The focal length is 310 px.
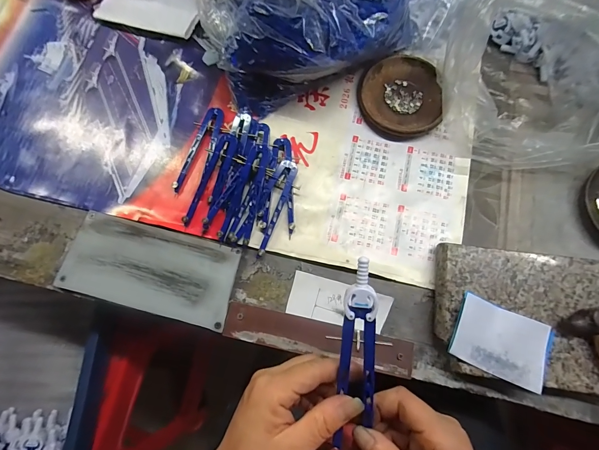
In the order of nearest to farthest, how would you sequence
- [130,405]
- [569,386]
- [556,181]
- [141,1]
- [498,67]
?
[569,386] → [556,181] → [498,67] → [141,1] → [130,405]

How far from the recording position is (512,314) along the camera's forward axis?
32.1cm

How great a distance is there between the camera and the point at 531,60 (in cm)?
42.5

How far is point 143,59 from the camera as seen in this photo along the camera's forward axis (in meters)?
0.45

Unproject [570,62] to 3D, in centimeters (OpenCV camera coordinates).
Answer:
(34.9, -20.9, 40.5)

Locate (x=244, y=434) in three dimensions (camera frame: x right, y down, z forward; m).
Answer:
(-0.037, 0.141, 0.211)

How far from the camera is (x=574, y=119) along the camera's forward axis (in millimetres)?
393

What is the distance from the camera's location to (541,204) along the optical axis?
38.1 centimetres

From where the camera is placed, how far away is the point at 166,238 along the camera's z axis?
37.0 centimetres

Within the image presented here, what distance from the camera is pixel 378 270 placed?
36.1 cm

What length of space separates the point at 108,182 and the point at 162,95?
0.460ft

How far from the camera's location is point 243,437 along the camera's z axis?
0.21 meters

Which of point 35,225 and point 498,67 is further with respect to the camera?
point 498,67

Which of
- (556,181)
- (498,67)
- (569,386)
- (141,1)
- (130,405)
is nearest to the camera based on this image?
(569,386)

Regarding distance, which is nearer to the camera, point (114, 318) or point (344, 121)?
point (344, 121)

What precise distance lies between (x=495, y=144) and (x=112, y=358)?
620 millimetres

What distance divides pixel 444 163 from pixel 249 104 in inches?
10.29

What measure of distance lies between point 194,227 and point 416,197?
0.27 metres

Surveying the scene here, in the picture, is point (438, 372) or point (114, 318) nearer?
point (438, 372)

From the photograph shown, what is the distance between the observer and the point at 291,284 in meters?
0.36

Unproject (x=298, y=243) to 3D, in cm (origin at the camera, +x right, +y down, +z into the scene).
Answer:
(-0.1, 2.1, 37.0)

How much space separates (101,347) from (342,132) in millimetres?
460

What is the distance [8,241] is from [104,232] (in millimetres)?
122
